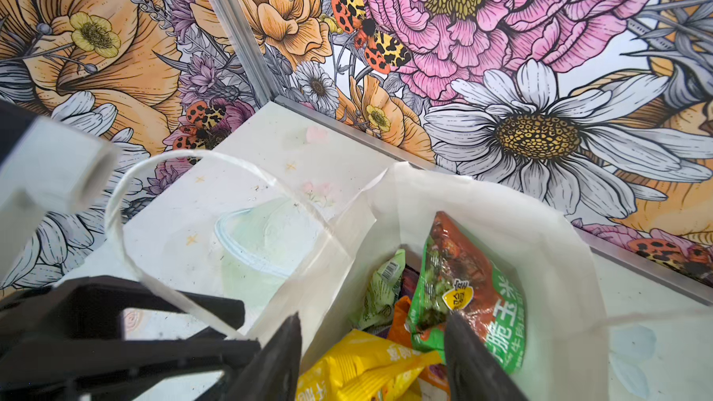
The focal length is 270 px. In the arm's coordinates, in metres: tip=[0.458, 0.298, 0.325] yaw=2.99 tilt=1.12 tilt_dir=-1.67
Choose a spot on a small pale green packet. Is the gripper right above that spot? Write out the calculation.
Small pale green packet: at (381, 287)
Spot straight below the gripper: (386, 359)
Gap right in the image: about -0.007 m
Gap up in the image: about 0.063 m
Image right, in the arm's axes = (cos(yaw), sin(yaw)) = (cos(2.99), sin(2.99)) = (-0.989, 0.151)
Image up, in the arm's axes = (-sin(yaw), cos(yaw)) = (-0.151, -0.989)
Move = gap right * image right + gap up * image up = -0.007 * (-0.989, 0.151) + 0.063 * (-0.151, -0.989) = (-0.003, -0.063) m
Target = tip + move = (0.458, 0.298) + (-0.003, -0.063) = (0.455, 0.235) m
Length of the move = sqrt((-0.003)^2 + (-0.063)^2) = 0.063 m
Lined up (within 0.02 m)? 0.063 >= 0.02, so no
